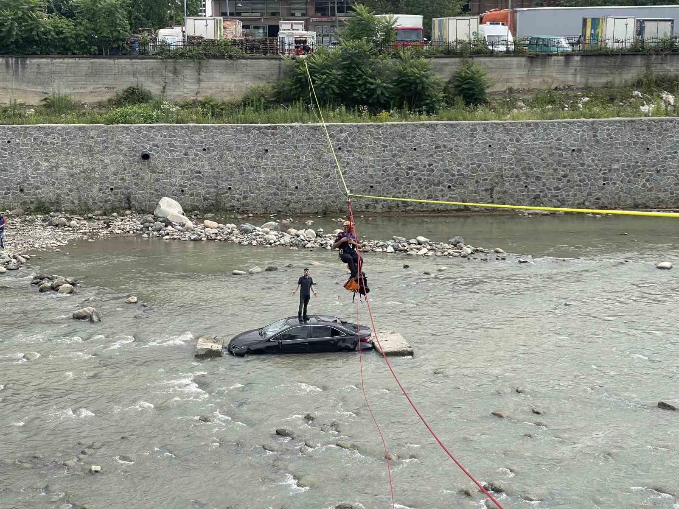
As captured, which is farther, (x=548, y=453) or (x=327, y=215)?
(x=327, y=215)

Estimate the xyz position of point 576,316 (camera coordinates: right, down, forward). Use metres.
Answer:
(6.22, 1.62, 19.91)

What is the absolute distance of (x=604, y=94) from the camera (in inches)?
1495

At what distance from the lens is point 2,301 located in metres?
20.8

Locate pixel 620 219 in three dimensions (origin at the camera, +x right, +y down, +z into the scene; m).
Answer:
(11.49, -1.43, 31.06)

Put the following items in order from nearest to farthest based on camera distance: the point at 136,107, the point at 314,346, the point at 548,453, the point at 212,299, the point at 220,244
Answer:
the point at 548,453 < the point at 314,346 < the point at 212,299 < the point at 220,244 < the point at 136,107

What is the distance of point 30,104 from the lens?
36125 mm

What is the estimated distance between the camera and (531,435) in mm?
13695

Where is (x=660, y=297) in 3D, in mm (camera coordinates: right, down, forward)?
(8958, 1192, 21234)

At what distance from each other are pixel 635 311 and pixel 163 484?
1340cm

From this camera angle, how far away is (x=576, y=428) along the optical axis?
1398 centimetres

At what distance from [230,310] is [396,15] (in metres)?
26.6

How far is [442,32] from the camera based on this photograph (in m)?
40.4

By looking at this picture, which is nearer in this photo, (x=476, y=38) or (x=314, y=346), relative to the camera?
(x=314, y=346)

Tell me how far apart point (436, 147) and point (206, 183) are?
9654 mm

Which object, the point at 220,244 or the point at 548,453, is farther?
the point at 220,244

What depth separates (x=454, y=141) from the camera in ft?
104

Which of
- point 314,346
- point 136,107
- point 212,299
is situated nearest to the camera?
point 314,346

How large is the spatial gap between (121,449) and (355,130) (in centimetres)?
2048

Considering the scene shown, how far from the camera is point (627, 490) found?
12070 millimetres

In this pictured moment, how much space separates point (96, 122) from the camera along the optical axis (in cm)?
3169

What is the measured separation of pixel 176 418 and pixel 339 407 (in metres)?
3.11

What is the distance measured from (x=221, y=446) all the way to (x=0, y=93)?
95.6 ft
